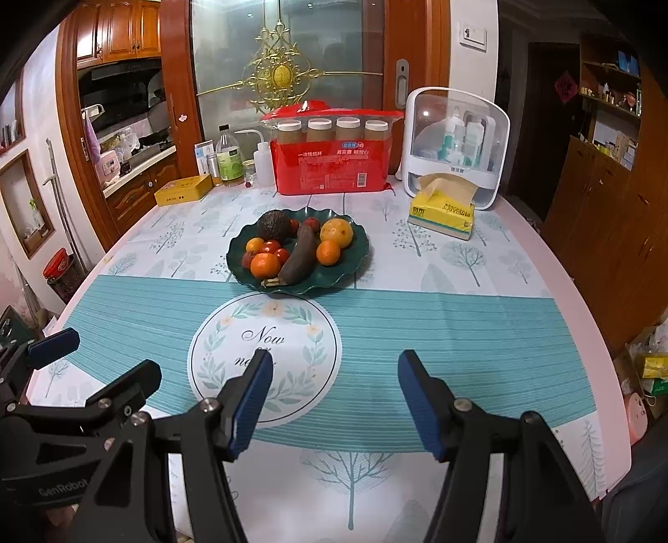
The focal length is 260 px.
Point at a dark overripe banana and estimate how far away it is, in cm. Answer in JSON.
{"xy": [299, 257], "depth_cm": 37.7}
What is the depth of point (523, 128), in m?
1.957
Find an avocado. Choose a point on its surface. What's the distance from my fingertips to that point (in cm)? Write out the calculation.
Where the fingertips would meet: at (337, 357), depth ≈ 12.9 cm
Avocado: at (274, 225), depth ≈ 40.9 cm
Forward = object depth - fingertip depth = 40.9 - 12.9 = 28.0 cm
Right of the fingertips ≈ -10.3 cm
Down from the fingertips ≈ -13.9 cm
Total distance = sqrt(forward^2 + right^2 + down^2) = sqrt(28.0^2 + (-10.3)^2 + (-13.9)^2) = 32.9 cm
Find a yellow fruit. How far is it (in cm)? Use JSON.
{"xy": [336, 232], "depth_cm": 40.2}
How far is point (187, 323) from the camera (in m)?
0.329
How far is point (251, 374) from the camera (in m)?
0.098
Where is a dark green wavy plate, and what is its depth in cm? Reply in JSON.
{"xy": [355, 259], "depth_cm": 39.5}
